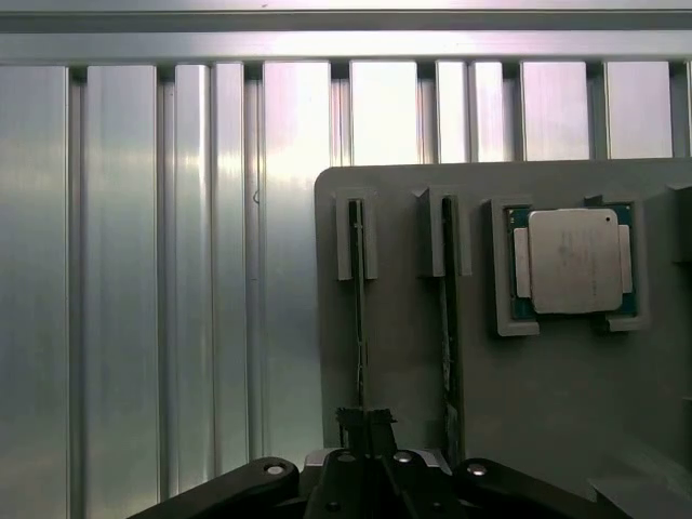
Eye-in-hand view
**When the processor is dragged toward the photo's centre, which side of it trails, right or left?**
Right.

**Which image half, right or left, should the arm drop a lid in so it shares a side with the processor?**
Right.

